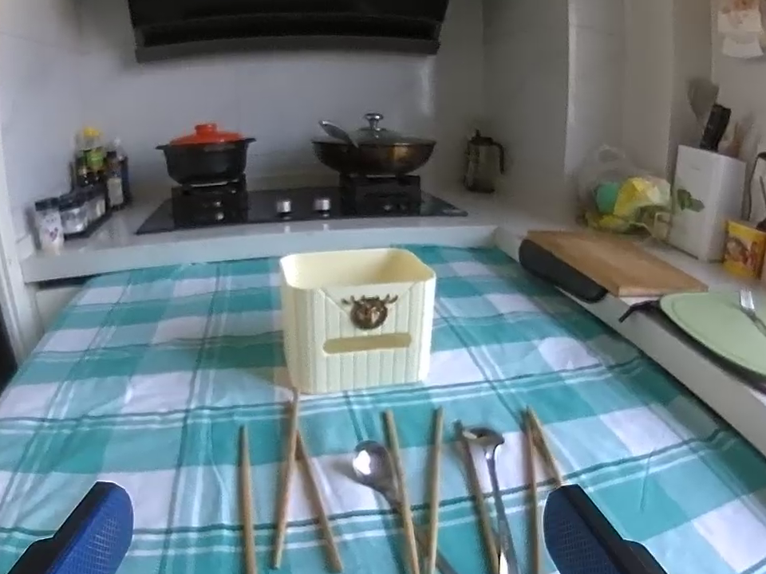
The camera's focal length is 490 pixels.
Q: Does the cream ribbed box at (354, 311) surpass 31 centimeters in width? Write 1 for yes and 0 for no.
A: 0
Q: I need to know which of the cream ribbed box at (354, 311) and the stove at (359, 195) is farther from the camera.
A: stove
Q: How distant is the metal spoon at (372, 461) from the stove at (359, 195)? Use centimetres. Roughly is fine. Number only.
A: 88
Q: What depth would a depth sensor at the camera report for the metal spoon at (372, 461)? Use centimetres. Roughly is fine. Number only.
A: 41
